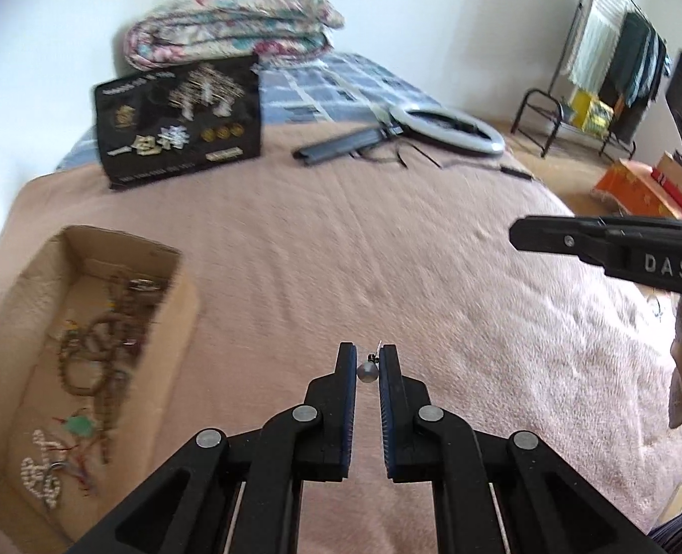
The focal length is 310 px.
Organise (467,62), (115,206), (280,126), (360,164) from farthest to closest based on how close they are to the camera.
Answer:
(467,62), (280,126), (360,164), (115,206)

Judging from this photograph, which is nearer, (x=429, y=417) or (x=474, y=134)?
(x=429, y=417)

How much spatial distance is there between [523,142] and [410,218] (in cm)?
182.2

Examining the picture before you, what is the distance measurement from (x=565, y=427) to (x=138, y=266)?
0.393 metres

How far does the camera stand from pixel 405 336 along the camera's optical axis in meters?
0.248

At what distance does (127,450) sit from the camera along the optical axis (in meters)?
0.123

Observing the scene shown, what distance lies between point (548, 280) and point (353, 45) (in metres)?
1.520

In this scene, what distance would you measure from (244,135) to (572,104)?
2200 millimetres

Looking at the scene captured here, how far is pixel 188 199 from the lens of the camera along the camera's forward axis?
338 millimetres

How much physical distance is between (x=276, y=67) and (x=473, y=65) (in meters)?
1.314

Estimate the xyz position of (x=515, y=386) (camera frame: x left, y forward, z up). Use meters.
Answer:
(-0.147, 0.222, -0.095)

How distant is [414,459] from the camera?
6.5 centimetres

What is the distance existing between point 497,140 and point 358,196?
0.400m

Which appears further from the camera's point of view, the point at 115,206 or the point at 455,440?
the point at 115,206

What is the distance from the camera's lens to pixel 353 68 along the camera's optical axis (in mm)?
991

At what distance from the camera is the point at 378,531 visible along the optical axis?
147 mm

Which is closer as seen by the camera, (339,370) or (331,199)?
(339,370)

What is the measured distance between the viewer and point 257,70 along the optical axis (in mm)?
333

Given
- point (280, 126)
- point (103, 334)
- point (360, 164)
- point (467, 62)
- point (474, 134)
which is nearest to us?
point (103, 334)

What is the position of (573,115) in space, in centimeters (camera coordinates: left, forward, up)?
(-148.7, 138.8, 106.1)

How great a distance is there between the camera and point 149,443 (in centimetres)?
15.5

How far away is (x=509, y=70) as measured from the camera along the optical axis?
4.919 feet

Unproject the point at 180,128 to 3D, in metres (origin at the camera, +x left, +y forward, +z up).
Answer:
(0.212, 0.331, 0.190)
